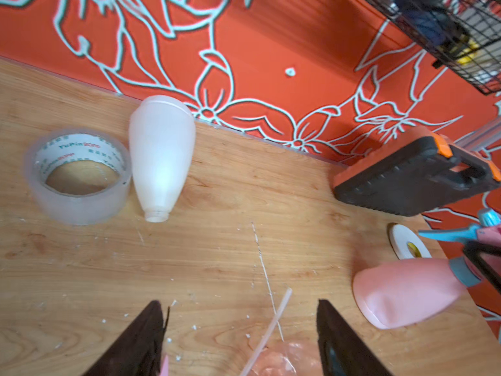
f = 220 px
<question>In a photo editor, should I drag the white bottle near (161, 131) right or left to bring it horizontally closer to the tape roll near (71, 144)? Return JSON.</question>
<answer>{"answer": "left"}</answer>
<question>Sorting the tape roll and the white bottle near (161, 131) by pixel x in ascending order, which comes first, the white bottle near (161, 131) or the tape roll? Return JSON.</question>
<answer>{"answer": "the tape roll"}</answer>
